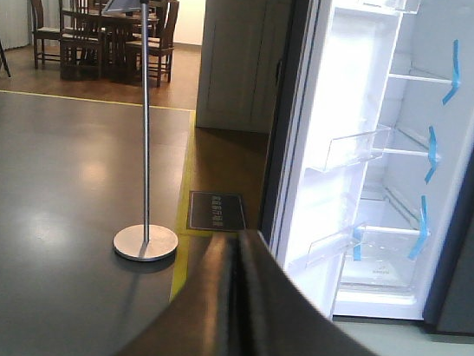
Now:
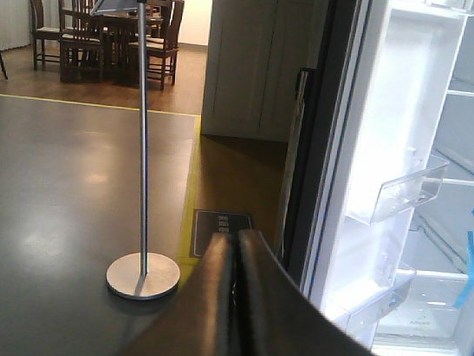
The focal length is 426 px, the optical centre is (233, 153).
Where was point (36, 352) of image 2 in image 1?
[56, 301]
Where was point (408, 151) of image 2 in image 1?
[361, 121]
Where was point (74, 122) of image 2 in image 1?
[76, 116]
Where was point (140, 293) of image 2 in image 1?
[144, 256]
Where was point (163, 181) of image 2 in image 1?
[161, 167]
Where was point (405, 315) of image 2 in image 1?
[367, 266]
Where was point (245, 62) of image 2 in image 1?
[237, 59]
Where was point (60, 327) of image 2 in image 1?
[75, 282]
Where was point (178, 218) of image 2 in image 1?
[175, 198]
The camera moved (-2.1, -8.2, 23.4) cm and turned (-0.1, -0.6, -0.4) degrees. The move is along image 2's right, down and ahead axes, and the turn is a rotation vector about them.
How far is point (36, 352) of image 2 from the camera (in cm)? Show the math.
In image 1: (56, 301)
Lens distortion: small
Corrected for the turn = (56, 301) rotated by (0.1, 0.6, 0.4) degrees = (60, 298)
Disparity in y = 298 - 352 = -54 px
Pixels from centre = 298 - 153 = 145 px
Depth = (focal length · move down - pixels from centre · move ahead) / disparity = (426 · (-8.2) - 145 · 23.4) / (-54) = (-3493.2 - 3393) / (-54) = -6886.2 / (-54) = 127.5 cm
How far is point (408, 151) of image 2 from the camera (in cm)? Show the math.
In image 1: (361, 121)
Lens distortion: small
Corrected for the turn = (361, 121) rotated by (0.1, 0.6, 0.4) degrees = (366, 121)
Disparity in x = 366 - 408 = -42 px
Pixels from centre = 366 - 233 = 133 px
Depth = (focal length · move right - pixels from centre · move ahead) / disparity = (426 · (-2.1) - 133 · 23.4) / (-42) = (-894.6 - 3112.2) / (-42) = -4006.8 / (-42) = 95.4 cm
